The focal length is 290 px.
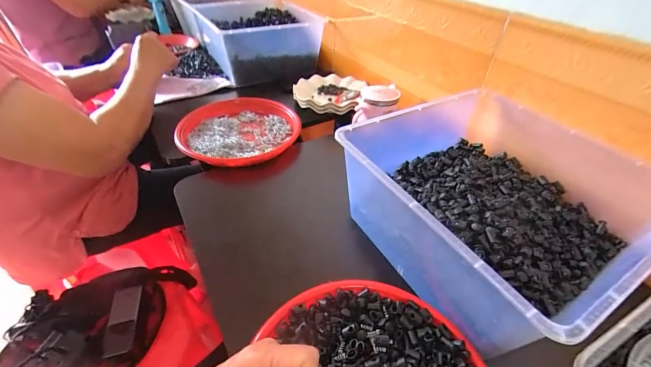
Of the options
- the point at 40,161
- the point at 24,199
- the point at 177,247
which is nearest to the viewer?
the point at 40,161

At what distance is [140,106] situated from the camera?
1.943 ft

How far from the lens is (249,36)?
0.731m

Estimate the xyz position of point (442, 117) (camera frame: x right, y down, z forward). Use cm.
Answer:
(19.5, -11.1, 49.3)

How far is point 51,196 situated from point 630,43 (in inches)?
37.29

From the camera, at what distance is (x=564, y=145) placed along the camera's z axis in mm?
414

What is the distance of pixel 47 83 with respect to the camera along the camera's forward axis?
1.928ft

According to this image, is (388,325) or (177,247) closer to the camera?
(388,325)

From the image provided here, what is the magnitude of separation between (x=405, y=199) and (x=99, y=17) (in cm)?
179.9

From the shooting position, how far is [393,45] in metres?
0.672

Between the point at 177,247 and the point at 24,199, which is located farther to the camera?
the point at 177,247

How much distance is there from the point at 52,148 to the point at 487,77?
29.18 inches

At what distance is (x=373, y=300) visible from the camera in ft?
1.093

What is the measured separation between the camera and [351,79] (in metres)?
0.783

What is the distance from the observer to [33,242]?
60.3cm

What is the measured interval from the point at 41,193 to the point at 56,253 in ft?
0.507

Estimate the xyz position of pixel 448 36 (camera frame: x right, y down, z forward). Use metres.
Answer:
(0.227, -0.271, 0.543)

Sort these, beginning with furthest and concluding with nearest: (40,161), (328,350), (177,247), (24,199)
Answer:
1. (177,247)
2. (24,199)
3. (40,161)
4. (328,350)

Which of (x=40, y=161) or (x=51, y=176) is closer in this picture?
(x=40, y=161)

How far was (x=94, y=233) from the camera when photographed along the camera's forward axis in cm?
65.9

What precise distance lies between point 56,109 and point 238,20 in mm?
598

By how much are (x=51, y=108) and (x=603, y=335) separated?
2.413ft

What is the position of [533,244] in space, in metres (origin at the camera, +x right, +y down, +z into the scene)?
(0.235, 0.069, 0.333)
